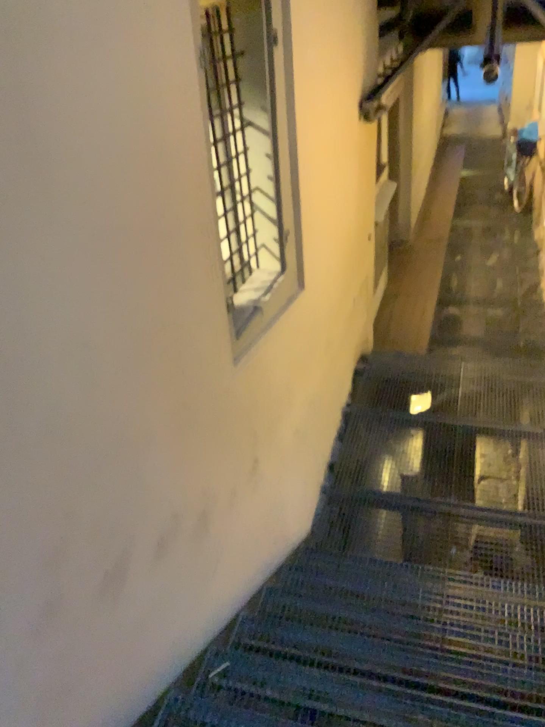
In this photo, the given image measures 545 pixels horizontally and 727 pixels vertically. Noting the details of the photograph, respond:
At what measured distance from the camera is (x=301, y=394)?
3.92m

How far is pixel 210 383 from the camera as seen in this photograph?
2.50 m

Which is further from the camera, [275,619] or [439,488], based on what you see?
[439,488]

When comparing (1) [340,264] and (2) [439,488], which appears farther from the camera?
(1) [340,264]

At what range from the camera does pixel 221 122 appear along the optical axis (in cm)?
302

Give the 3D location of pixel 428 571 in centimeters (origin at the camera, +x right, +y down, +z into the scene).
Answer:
(87, 118, 331)

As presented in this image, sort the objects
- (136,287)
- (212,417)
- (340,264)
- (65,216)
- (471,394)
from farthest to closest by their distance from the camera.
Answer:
(471,394) > (340,264) > (212,417) > (136,287) > (65,216)

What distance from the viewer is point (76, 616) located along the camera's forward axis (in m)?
1.66

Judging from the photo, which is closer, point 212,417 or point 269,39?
point 212,417

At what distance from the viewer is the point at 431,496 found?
402cm

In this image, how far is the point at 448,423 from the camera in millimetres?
4664

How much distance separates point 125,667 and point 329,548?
6.08 ft

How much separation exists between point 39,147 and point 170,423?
3.51 ft

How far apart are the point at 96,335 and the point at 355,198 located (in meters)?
3.47

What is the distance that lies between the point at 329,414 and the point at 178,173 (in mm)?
2902

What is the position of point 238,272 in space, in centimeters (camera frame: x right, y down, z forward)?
(-18, -45, 330)

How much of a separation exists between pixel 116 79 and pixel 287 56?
68.4 inches

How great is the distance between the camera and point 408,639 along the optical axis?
251 centimetres

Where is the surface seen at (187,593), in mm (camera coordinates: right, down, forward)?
(-336, 952, 2410)

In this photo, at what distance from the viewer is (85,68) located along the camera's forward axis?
1.49 m

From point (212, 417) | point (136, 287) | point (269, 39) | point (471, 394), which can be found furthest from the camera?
point (471, 394)

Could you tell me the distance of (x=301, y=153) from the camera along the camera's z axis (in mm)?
3596

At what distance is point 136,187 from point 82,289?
400mm
